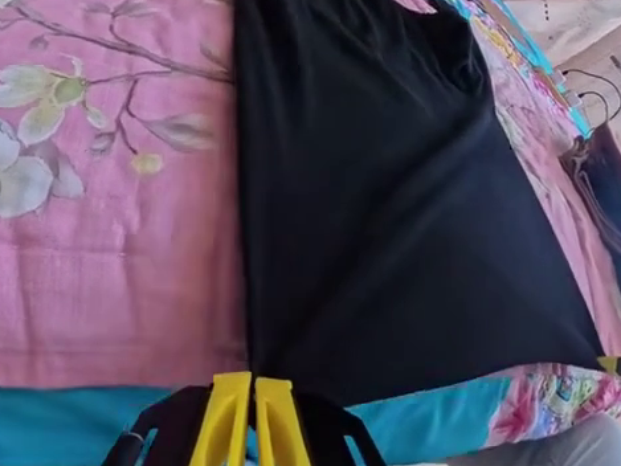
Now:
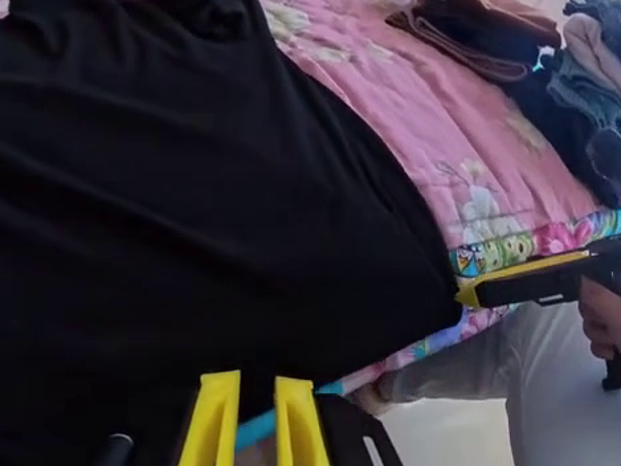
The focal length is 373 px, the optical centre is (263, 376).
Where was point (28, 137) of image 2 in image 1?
[371, 129]
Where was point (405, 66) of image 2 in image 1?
[570, 216]
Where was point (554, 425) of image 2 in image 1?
out of view
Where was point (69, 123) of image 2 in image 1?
[399, 141]
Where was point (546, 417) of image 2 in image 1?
out of view
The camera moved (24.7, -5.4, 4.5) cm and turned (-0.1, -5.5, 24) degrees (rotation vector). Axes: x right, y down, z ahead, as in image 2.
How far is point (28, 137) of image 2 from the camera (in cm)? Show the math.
In image 1: (371, 129)
Lens distortion: too large to triangulate
Depth by eye ≈ 26.5 cm
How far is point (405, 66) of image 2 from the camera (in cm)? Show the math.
In image 1: (570, 216)
Lens distortion: too large to triangulate
Depth by eye ≈ 44.6 cm
